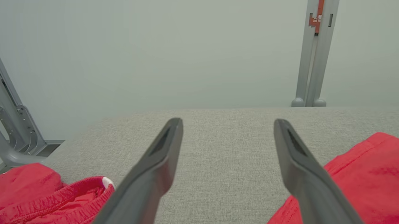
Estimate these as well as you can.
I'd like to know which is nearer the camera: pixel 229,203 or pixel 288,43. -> Pixel 229,203
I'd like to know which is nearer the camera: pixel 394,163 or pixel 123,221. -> Pixel 123,221
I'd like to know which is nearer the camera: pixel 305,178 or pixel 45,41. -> Pixel 305,178
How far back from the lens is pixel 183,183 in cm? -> 28.3 centimetres
